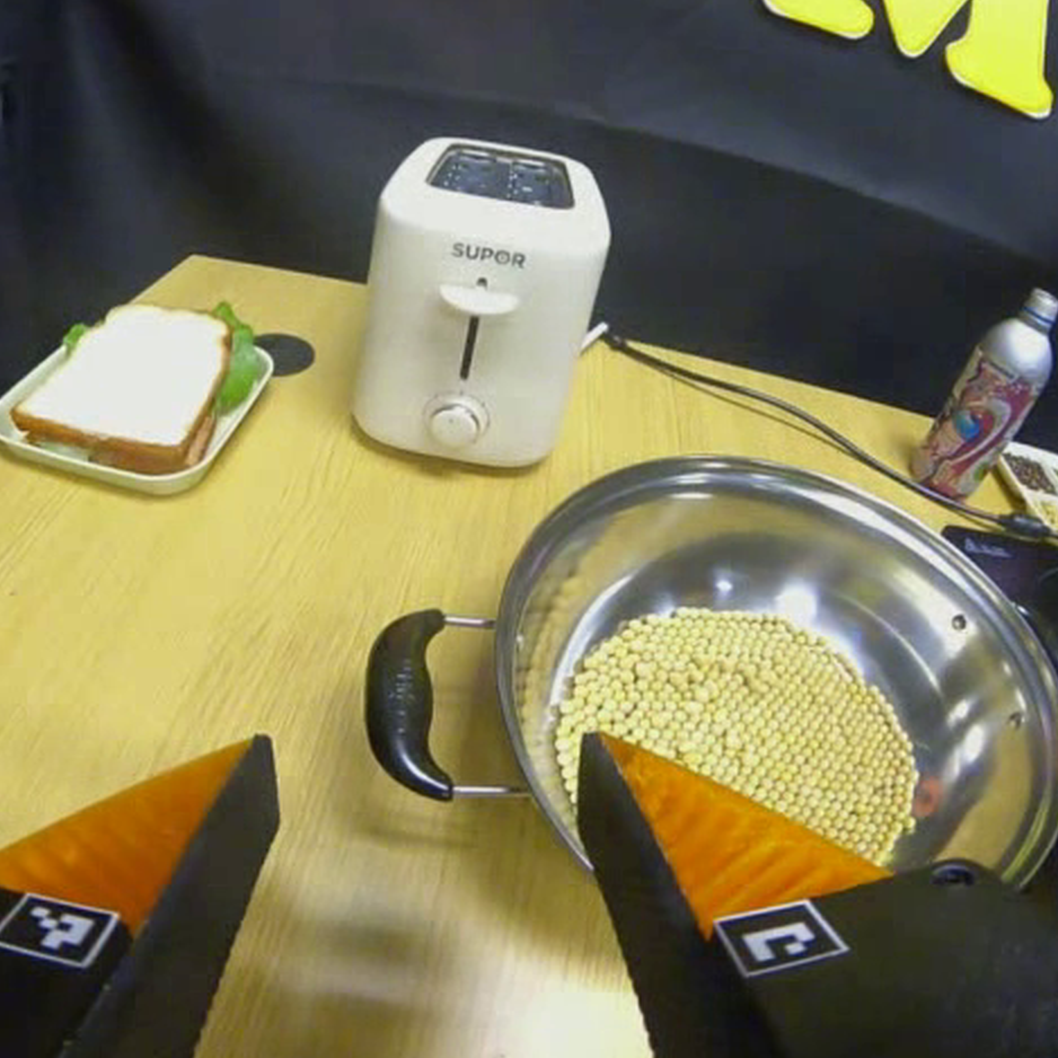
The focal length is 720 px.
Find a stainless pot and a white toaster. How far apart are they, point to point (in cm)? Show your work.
Stainless pot: at (704, 531), depth: about 32.1 cm
White toaster: at (495, 226), depth: about 32.3 cm
Offset across the image: about 18.9 cm
Depth offset = 32.3 - 32.1 = 0.2 cm
Straight-line distance = sqrt(offset across the image^2 + depth offset^2) = sqrt(18.9^2 + 0.2^2) = 18.9 cm
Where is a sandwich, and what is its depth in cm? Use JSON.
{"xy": [154, 373], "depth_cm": 37.0}
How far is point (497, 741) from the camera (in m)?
0.265
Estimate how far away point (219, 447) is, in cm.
35.5
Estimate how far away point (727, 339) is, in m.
0.667
